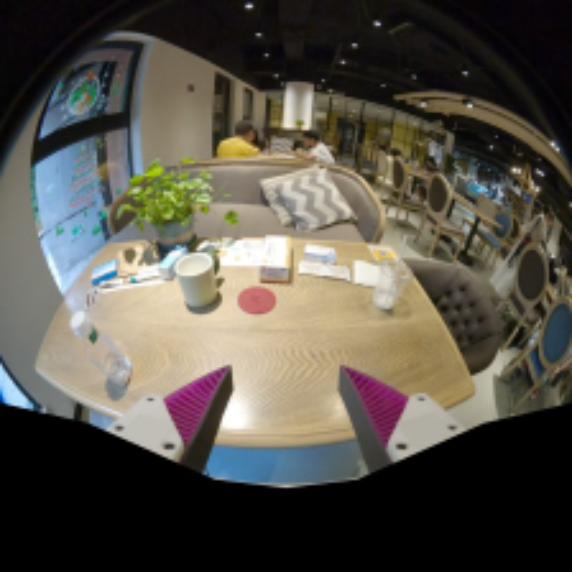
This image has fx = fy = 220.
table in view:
1.
